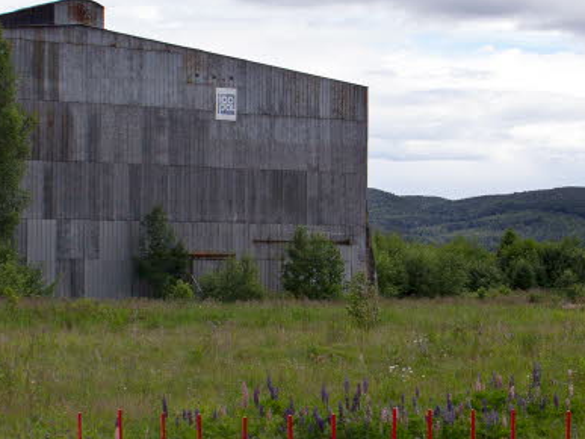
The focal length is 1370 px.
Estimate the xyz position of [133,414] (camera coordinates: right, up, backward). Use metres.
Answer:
(-1.79, -2.19, -15.58)

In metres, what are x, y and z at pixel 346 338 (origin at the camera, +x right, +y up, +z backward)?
(0.98, -2.12, -24.70)

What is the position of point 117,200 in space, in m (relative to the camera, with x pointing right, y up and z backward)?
(-5.43, 0.60, -42.41)

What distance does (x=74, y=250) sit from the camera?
137ft

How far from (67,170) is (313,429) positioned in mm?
28831

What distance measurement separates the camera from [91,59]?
42.3 metres

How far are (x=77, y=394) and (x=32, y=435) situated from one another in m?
4.39

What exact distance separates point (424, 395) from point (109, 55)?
28.1m

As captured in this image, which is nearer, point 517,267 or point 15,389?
point 15,389

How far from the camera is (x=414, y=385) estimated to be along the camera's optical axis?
58.0 ft

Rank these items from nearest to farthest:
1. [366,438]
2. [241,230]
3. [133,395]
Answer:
[366,438] → [133,395] → [241,230]

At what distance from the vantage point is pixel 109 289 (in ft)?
138

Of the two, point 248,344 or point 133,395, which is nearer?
point 133,395

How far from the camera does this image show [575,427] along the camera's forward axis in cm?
1531

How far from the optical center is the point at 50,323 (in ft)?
95.1

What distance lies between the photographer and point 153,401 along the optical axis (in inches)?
648

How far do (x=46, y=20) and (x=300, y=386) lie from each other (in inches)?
1150

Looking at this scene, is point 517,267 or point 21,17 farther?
point 517,267

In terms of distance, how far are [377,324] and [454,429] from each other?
13894mm

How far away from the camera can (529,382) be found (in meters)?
17.4

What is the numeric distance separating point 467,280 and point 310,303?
24.6 m

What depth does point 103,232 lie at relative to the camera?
42273 mm

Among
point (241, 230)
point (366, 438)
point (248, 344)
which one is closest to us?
point (366, 438)
